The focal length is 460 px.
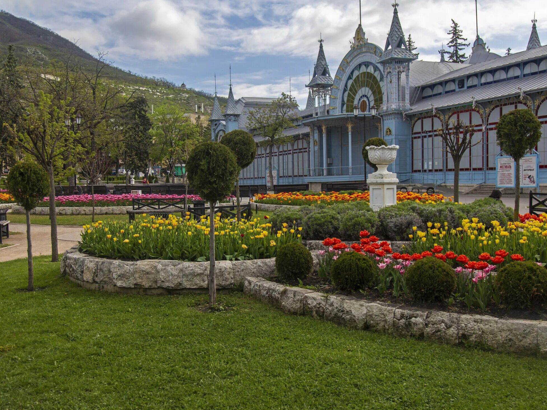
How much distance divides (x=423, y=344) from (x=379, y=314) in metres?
0.56

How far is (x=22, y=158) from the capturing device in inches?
929

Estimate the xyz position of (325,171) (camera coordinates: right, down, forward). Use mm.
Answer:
(4012, -2616, 35862)

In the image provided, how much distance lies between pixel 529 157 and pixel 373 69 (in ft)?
50.8

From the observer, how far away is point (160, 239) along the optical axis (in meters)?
7.42

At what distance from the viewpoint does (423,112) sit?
101 ft

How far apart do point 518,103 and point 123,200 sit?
71.6ft

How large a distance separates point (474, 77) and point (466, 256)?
28.6 metres

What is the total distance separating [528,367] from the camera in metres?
4.02

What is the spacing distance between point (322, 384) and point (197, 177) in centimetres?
305

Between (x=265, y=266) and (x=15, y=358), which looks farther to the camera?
(x=265, y=266)

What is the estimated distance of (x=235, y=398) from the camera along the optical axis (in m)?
3.65

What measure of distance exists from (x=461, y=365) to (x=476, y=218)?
14.0ft

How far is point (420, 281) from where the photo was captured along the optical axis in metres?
4.93

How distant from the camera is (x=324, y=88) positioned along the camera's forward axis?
132 ft

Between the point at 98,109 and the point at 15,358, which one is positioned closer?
the point at 15,358

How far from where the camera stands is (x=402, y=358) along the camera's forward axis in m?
4.29

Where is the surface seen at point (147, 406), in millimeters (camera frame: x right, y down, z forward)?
(-981, 1571, 3570)

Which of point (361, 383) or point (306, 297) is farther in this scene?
point (306, 297)

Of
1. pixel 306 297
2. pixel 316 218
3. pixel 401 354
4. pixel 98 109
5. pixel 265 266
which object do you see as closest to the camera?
pixel 401 354

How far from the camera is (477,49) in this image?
38584mm

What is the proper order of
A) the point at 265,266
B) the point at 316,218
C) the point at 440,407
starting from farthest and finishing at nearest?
the point at 316,218
the point at 265,266
the point at 440,407

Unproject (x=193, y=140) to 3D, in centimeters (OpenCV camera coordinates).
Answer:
(-940, -755, 5378)
